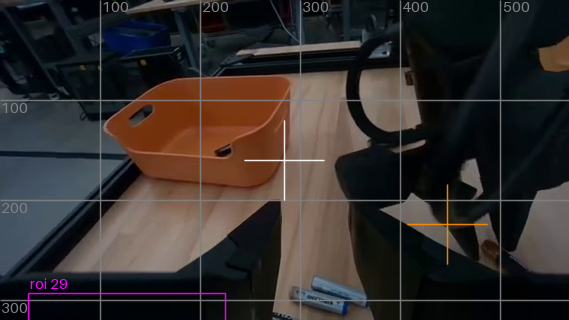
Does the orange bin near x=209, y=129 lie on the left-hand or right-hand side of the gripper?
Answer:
left
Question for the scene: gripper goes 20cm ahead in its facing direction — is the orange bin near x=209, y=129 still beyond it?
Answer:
yep
